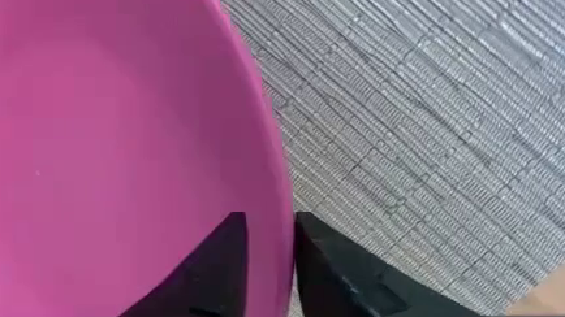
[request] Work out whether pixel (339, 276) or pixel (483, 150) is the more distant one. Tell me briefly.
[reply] Probably pixel (483, 150).
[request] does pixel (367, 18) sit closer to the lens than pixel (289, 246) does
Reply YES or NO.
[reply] NO
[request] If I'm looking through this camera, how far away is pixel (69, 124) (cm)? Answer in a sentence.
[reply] Its depth is about 15.9 centimeters.
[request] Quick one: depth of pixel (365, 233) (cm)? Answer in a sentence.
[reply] It's roughly 16.3 centimeters from the lens.
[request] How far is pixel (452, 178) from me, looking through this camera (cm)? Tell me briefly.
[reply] Looks like 15.5 centimeters.
